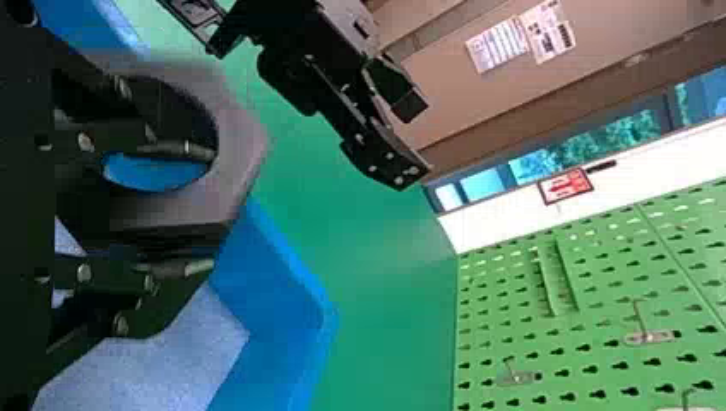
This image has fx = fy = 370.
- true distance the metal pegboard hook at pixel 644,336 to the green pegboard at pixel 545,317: 18.8 cm
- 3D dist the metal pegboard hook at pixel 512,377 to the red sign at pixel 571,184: 87.3 cm
